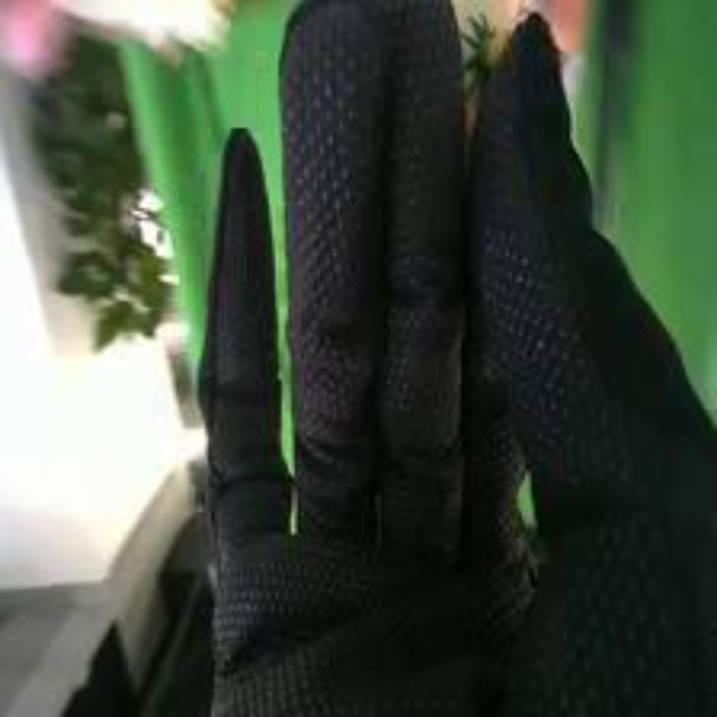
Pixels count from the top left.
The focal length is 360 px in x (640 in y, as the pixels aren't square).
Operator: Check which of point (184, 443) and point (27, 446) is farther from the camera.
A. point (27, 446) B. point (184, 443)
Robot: B.
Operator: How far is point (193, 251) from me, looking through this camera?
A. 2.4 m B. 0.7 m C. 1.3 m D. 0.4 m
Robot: C.
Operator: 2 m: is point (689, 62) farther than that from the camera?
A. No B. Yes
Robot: A.
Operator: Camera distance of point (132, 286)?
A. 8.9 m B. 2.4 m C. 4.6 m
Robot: B.
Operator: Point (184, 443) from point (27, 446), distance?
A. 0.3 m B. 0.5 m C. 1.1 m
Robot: C.
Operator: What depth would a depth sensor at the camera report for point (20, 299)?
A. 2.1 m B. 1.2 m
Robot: A.
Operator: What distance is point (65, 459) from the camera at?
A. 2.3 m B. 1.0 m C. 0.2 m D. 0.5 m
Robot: A.
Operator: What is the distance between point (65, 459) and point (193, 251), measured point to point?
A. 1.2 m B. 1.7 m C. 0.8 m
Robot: B.
